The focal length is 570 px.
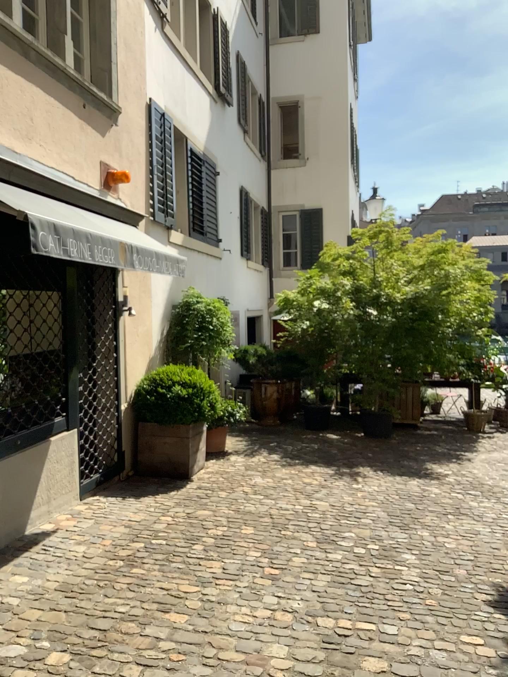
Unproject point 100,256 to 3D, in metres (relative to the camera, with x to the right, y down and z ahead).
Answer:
(-1.06, -0.55, 3.89)

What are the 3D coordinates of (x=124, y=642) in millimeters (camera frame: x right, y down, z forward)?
(-617, 1446, 2676)

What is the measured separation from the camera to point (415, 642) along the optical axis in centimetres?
276

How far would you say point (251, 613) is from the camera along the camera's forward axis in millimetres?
2992

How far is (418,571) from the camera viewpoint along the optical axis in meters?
3.65

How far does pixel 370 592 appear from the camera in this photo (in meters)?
3.31

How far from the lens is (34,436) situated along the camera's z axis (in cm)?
432

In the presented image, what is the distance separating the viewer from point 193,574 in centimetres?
345

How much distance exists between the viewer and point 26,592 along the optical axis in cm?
320

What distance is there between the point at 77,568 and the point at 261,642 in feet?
4.55

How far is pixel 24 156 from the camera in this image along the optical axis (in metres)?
3.98

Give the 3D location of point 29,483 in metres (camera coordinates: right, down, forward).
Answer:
(-1.66, 1.08, 4.17)

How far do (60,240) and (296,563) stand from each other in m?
2.51

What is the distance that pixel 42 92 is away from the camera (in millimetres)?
4348

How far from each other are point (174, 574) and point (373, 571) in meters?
1.25
